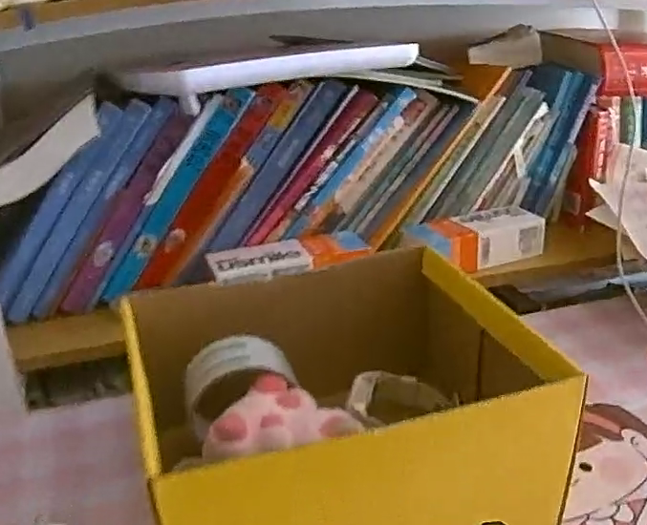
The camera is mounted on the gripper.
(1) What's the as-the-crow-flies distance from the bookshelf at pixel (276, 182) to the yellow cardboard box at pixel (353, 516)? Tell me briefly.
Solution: approx 0.381 m
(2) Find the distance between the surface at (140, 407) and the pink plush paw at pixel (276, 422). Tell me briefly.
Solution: roughly 0.097 m
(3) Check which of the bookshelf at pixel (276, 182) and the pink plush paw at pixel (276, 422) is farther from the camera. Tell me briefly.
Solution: Probably the bookshelf.
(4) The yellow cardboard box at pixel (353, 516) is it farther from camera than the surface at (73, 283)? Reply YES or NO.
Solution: NO
